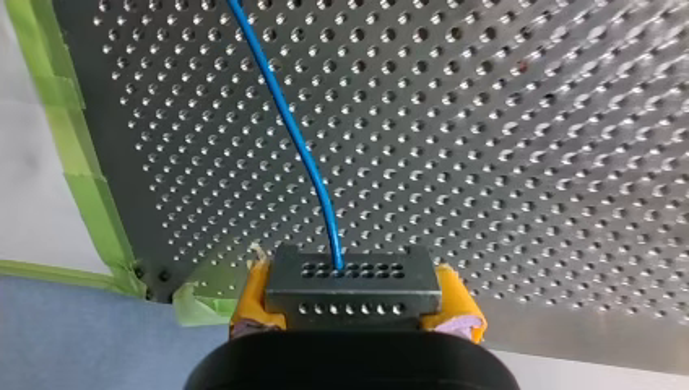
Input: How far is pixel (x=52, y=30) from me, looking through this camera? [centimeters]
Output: ~36.3 centimeters
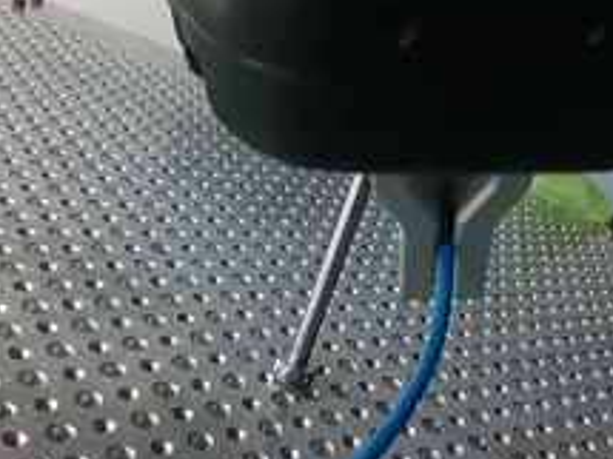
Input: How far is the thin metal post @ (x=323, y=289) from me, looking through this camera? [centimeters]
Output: ~32.9 centimeters
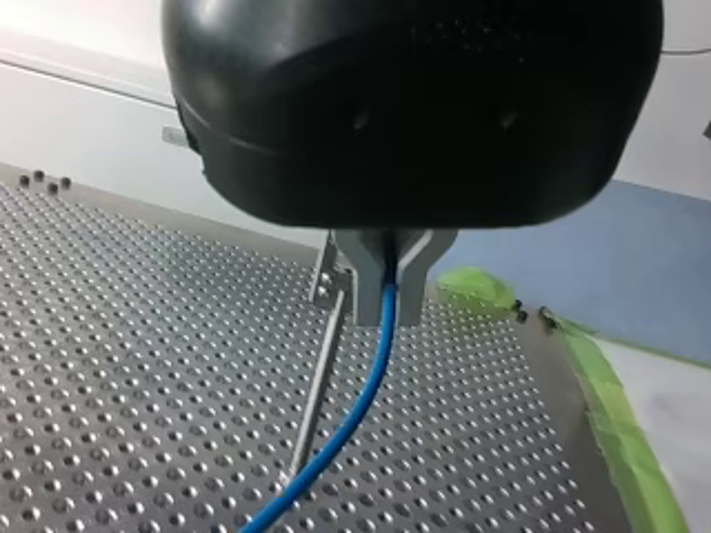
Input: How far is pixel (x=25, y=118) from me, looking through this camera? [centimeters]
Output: ~116.5 centimeters
